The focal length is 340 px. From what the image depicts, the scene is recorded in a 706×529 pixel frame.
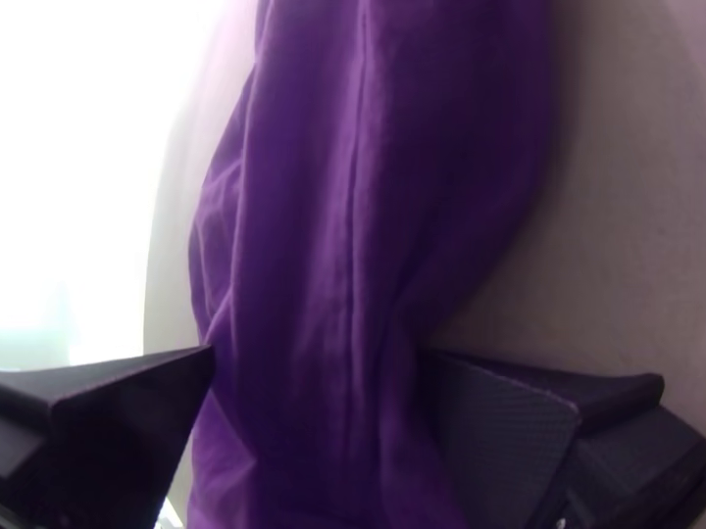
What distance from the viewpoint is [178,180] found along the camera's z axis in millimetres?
172

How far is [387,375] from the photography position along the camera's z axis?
0.244ft

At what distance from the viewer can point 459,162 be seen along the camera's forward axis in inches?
2.76

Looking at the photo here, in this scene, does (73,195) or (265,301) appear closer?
(265,301)

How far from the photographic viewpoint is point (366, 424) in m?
0.075

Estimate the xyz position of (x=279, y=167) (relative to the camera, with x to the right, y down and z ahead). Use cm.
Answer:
(-1.9, -2.6, 8.5)

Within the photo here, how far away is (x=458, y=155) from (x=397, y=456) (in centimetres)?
7.2

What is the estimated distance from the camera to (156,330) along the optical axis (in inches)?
7.28

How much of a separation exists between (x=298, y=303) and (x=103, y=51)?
633 mm

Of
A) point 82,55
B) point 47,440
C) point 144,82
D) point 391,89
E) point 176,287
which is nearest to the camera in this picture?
point 47,440

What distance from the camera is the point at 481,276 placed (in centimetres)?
7.2

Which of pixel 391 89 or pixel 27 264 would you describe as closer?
pixel 391 89

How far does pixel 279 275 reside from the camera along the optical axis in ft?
0.277

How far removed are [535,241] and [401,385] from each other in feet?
0.147

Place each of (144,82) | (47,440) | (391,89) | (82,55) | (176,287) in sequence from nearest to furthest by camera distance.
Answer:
(47,440) → (391,89) → (176,287) → (144,82) → (82,55)

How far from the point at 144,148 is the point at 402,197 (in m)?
0.238

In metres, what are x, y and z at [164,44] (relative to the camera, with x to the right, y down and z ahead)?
(-0.163, -0.203, 0.223)

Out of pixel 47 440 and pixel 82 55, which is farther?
pixel 82 55

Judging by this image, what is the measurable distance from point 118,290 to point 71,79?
43.3cm

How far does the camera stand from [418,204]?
70 millimetres

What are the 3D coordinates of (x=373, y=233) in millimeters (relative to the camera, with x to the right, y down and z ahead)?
(4, -6, 69)

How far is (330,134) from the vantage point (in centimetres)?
8.4
